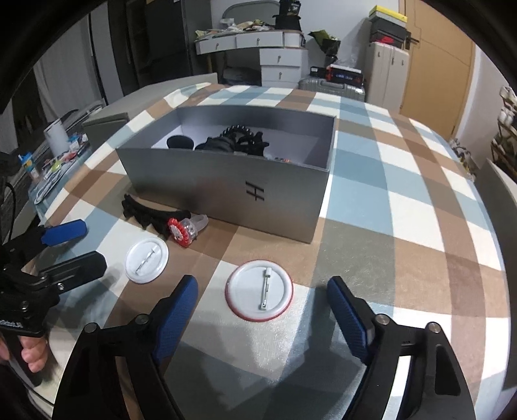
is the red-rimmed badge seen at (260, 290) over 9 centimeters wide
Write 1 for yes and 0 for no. 0
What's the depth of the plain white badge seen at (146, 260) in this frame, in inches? 5.3 inches
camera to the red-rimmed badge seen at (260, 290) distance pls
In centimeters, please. 12.1 centimeters
